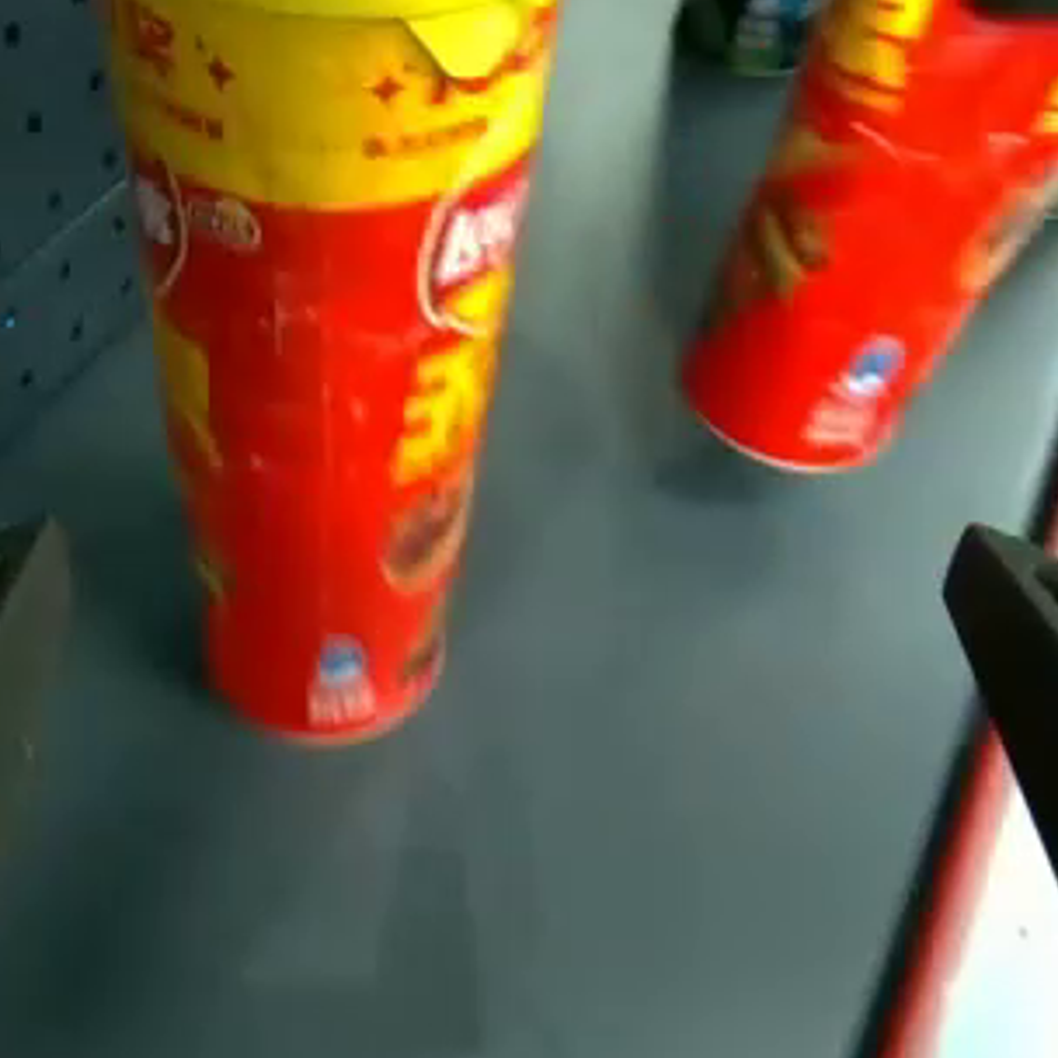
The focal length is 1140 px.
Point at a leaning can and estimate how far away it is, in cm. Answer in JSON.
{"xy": [903, 227], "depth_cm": 26.2}
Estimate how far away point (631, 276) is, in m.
0.400
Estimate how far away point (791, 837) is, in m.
0.284
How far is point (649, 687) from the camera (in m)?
0.306
